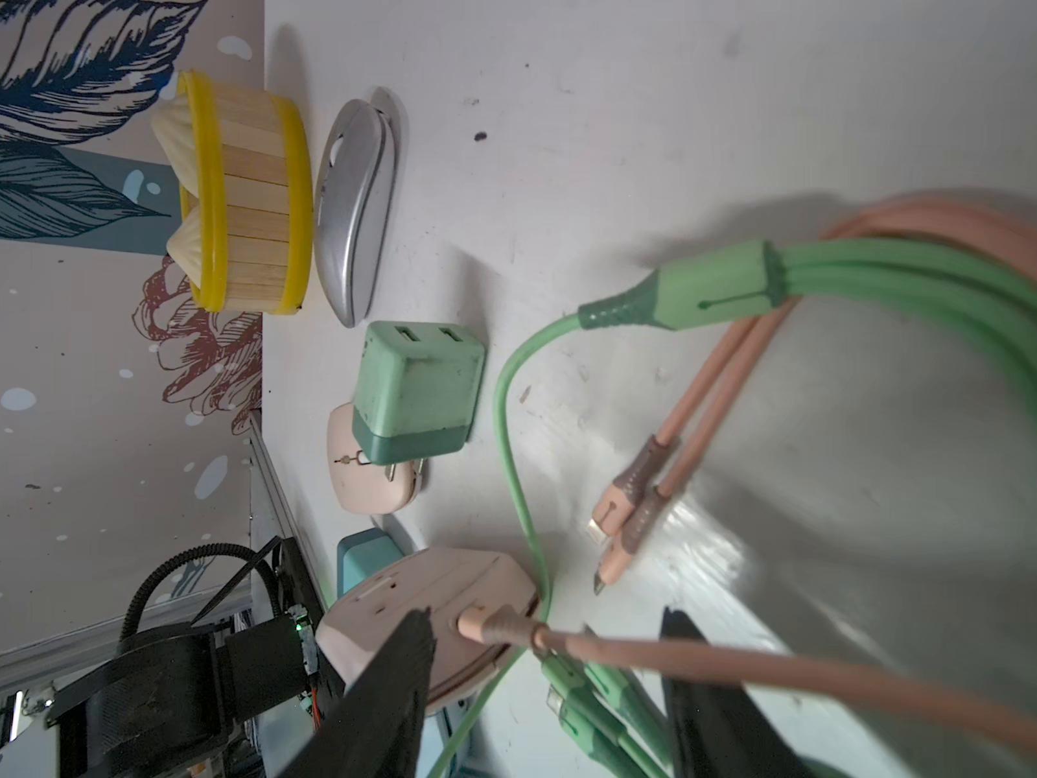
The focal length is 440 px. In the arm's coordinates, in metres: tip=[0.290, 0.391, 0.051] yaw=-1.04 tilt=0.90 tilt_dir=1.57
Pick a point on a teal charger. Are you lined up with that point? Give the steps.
Teal charger: at (420, 371)
Spot straight below the gripper: (651, 575)
Gap right in the picture ≈ -0.075 m
Gap up in the picture ≈ 0.051 m
Picture right, in the arm's axes = (cos(yaw), sin(yaw)) = (cos(-1.04), sin(-1.04)) = (0.506, -0.862)
Picture up, in the arm's axes = (-sin(yaw), cos(yaw)) = (0.862, 0.506)
Move = gap right · picture right + gap up · picture up = -0.075 · (0.506, -0.862) + 0.051 · (0.862, 0.506) = (0.006, 0.090) m
Target = tip + move = (0.290, 0.391) + (0.006, 0.090) = (0.296, 0.481) m
Distance to move = √(0.006² + 0.090²) = 0.090 m
Lined up (within 0.02 m)? 0.090 ≥ 0.02, so no
